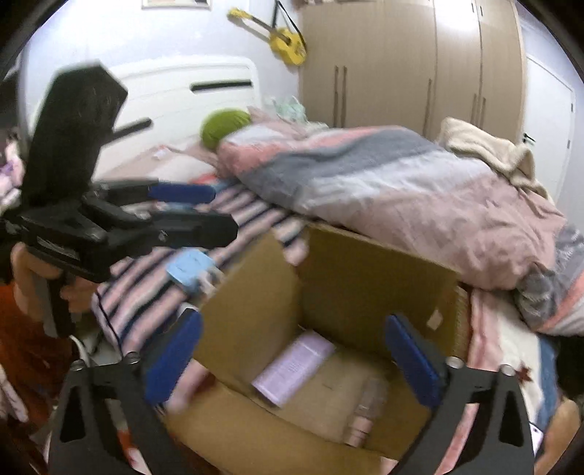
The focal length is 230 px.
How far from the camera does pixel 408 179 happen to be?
48.1cm

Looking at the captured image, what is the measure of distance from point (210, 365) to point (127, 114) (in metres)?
1.113

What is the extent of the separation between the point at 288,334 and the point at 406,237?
0.299m

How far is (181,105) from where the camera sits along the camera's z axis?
905 mm

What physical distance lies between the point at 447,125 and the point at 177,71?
4.250 ft

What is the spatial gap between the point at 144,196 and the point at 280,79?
2.047m

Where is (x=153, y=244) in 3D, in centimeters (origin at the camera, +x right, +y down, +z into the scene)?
(-6.9, -0.2, 9.9)

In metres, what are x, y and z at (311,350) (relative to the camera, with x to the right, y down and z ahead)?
(0.025, 0.126, 0.260)

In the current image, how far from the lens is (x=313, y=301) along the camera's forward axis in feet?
0.822

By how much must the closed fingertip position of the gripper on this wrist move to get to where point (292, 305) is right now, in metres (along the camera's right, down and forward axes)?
(0.000, 0.025, 0.112)

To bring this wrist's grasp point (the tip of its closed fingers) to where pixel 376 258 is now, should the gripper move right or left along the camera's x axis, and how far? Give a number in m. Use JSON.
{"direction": "right", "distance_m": 0.072}

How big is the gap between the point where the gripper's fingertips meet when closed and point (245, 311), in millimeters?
71

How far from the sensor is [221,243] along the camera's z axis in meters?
0.132

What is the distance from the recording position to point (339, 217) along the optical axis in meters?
0.491

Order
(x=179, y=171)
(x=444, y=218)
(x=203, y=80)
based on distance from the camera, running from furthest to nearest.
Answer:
(x=203, y=80), (x=179, y=171), (x=444, y=218)

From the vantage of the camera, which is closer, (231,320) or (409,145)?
(231,320)

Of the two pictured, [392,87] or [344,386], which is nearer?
[344,386]

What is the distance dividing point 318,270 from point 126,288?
0.409 meters

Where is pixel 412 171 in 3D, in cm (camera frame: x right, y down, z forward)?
(30.7, -19.6, 48.7)

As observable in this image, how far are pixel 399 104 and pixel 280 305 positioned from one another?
2008mm

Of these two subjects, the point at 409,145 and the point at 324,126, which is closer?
the point at 409,145

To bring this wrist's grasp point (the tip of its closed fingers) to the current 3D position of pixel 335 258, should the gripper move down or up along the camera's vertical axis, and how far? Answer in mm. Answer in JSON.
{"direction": "up", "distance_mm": 28}

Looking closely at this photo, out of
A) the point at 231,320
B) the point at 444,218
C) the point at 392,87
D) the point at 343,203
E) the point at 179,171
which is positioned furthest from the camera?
the point at 392,87

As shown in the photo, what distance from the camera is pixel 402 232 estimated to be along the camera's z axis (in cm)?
40.6

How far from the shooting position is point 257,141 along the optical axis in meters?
0.690

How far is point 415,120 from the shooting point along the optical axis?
146.2cm

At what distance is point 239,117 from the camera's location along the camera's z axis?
77.8 cm
